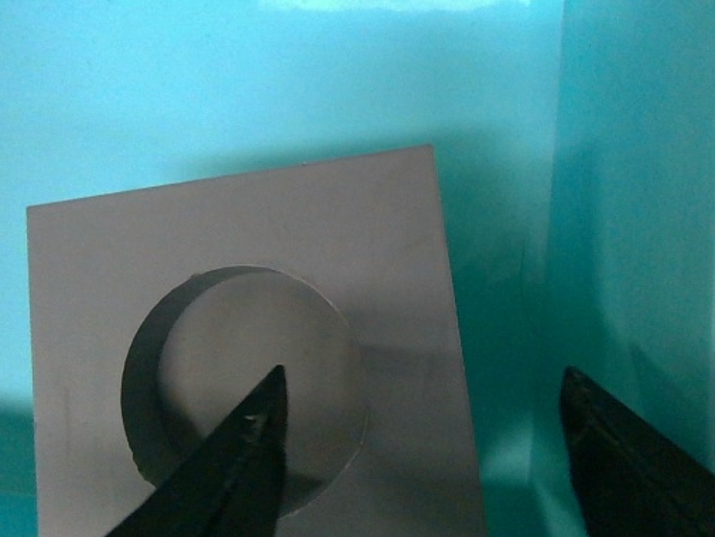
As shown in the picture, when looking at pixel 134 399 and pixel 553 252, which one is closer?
pixel 134 399

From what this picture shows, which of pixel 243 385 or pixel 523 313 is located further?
pixel 523 313

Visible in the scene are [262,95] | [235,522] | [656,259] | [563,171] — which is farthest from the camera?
[262,95]

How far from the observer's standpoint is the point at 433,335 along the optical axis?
4.29 inches

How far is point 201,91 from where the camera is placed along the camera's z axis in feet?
0.679

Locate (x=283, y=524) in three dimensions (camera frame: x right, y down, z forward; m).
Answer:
(-0.014, 0.050, 0.111)

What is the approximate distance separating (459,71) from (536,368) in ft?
0.344

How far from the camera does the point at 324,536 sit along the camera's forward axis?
0.109 metres

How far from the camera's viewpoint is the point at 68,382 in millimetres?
118

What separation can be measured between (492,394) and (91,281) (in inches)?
4.91

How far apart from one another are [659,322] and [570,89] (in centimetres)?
10.0

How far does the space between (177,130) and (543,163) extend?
13.1 centimetres

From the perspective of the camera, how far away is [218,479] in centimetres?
7.2

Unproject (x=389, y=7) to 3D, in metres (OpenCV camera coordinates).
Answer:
(0.011, -0.094, 0.200)

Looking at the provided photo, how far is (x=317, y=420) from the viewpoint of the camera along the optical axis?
11.9 centimetres

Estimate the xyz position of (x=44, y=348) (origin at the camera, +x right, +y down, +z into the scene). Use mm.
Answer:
(-66, 17, 120)

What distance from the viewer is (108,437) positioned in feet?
0.380

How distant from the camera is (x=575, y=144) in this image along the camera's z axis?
0.541 feet

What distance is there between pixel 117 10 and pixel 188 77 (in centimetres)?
4.1

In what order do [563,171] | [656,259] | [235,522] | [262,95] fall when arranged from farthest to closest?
1. [262,95]
2. [563,171]
3. [656,259]
4. [235,522]

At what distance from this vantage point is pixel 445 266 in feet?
0.360

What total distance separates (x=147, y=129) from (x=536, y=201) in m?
0.143

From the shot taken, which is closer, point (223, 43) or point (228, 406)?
point (228, 406)
